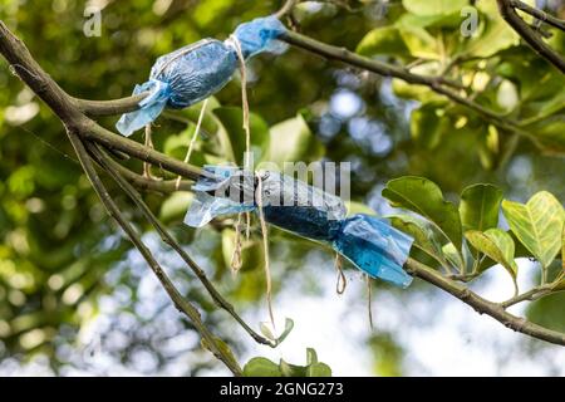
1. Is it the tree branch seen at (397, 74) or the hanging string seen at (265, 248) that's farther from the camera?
The tree branch, it's more distant.
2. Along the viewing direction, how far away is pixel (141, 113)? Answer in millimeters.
Roughly 1287mm.
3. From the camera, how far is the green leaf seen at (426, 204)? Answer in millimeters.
The green leaf seen at (426, 204) sits about 1349mm away.
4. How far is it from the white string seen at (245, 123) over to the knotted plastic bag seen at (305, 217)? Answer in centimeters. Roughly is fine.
Around 11cm.
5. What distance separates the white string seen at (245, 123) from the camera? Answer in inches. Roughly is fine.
Close to 52in.
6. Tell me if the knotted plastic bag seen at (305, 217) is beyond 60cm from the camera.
Yes
